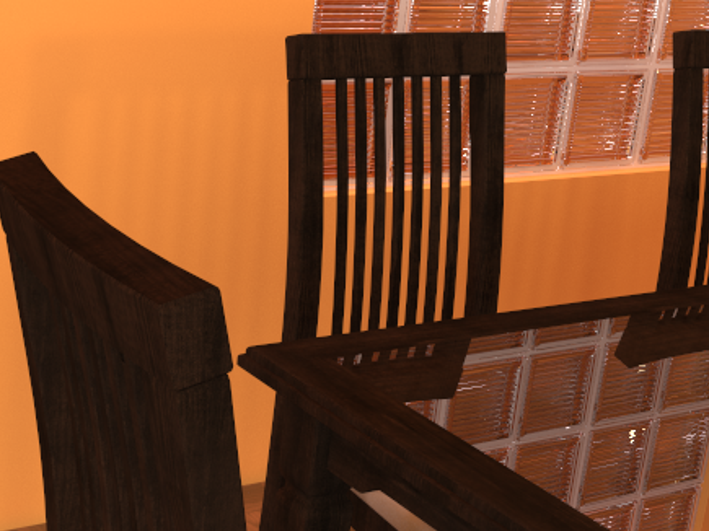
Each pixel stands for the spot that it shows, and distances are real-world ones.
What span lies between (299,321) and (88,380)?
719 millimetres

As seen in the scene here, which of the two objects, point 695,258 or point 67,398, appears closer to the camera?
point 67,398

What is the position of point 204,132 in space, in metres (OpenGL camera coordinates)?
(-0.21, 0.19, -2.05)

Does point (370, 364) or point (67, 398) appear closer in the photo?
point (67, 398)

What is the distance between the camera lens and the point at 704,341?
1.40 metres

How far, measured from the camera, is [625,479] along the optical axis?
107 cm

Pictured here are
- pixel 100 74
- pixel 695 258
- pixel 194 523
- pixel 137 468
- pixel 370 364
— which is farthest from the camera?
pixel 695 258

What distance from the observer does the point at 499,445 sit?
111 cm

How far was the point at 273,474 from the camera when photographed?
63.6 inches

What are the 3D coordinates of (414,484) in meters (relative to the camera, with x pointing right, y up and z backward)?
(0.04, -0.16, -1.07)

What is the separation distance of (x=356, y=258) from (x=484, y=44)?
284mm

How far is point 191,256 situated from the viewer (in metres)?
2.10

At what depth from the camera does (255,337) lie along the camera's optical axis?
2217mm

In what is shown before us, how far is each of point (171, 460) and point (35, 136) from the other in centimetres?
126

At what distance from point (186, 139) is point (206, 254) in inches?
7.2

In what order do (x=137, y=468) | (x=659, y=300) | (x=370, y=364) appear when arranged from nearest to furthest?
(x=137, y=468) < (x=370, y=364) < (x=659, y=300)

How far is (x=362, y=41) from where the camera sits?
1.56 m

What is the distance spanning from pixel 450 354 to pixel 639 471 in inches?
9.7

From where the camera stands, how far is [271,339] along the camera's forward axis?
88.0 inches

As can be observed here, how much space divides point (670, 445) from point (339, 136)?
57 centimetres

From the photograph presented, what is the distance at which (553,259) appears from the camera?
254cm

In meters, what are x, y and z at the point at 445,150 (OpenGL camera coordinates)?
(0.14, 0.18, -2.35)

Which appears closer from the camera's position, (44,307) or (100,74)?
(44,307)
